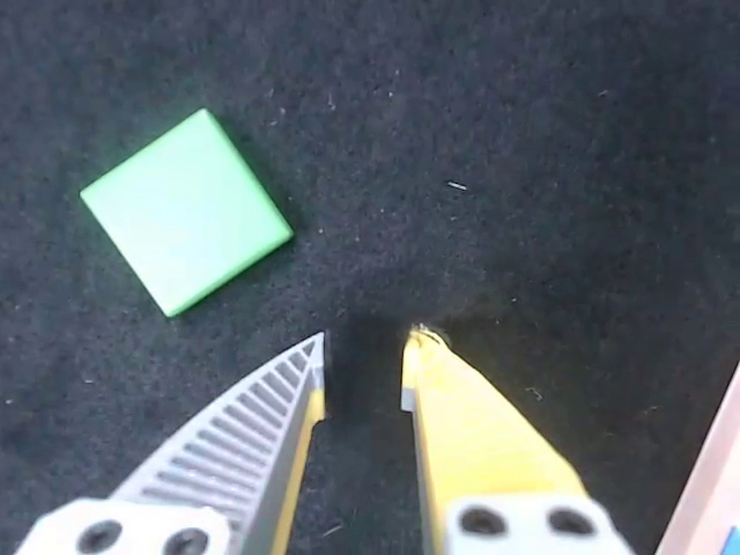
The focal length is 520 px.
the green square at pixel (x=185, y=212) camera range:
0.118m
camera depth of point (x=317, y=452):
0.136m
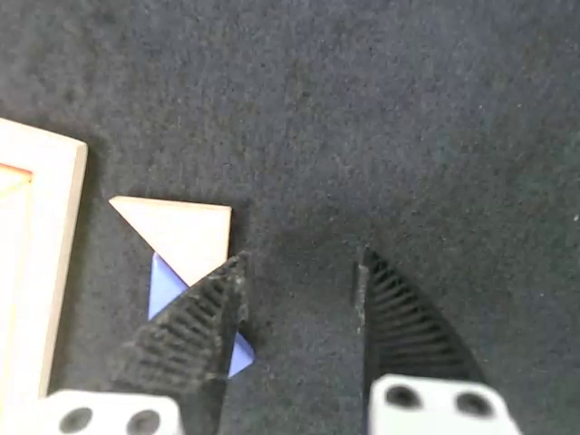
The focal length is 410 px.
the dark blue triangle at pixel (x=162, y=280) camera range:
0.131m
camera depth of the tan triangle at pixel (x=186, y=230):
0.126m
